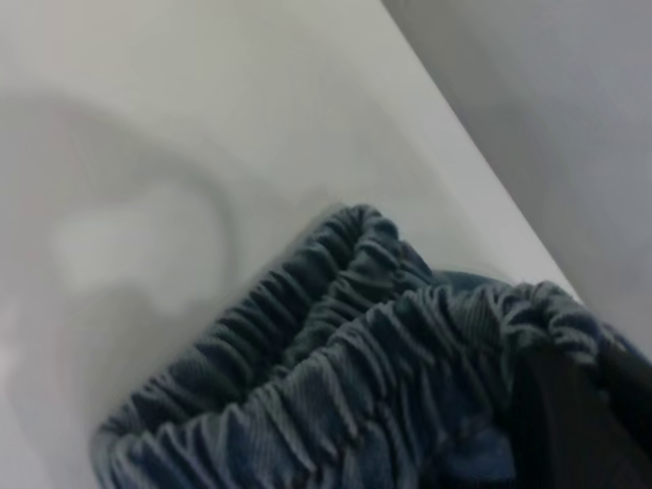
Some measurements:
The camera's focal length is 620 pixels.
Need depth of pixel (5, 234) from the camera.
16.8 cm

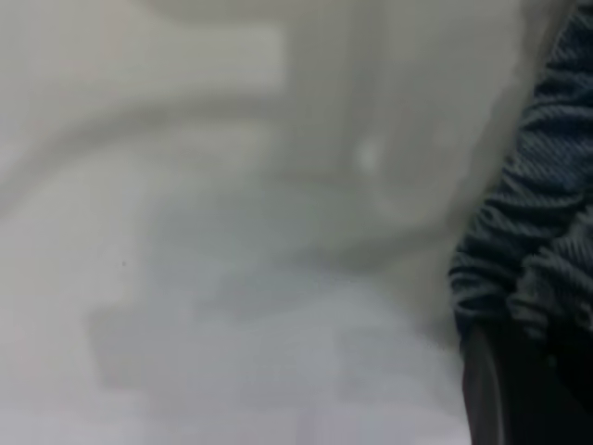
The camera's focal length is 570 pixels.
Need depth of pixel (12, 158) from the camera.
12.8 cm

